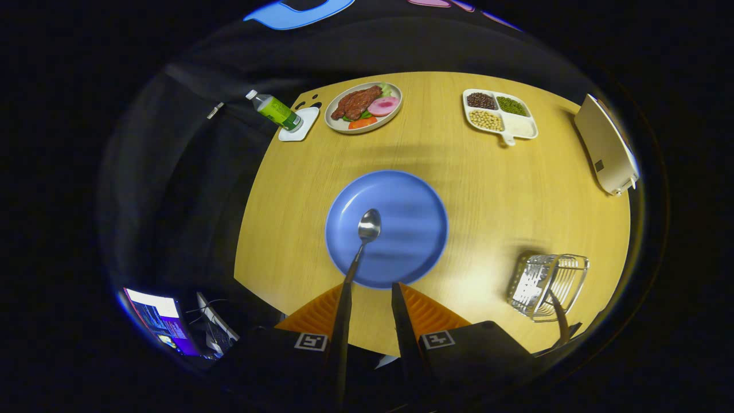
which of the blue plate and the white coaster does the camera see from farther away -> white coaster
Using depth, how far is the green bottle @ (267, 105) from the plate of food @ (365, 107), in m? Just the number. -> 0.258
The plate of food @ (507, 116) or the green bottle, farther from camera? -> green bottle
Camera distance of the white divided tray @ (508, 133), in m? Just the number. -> 0.250
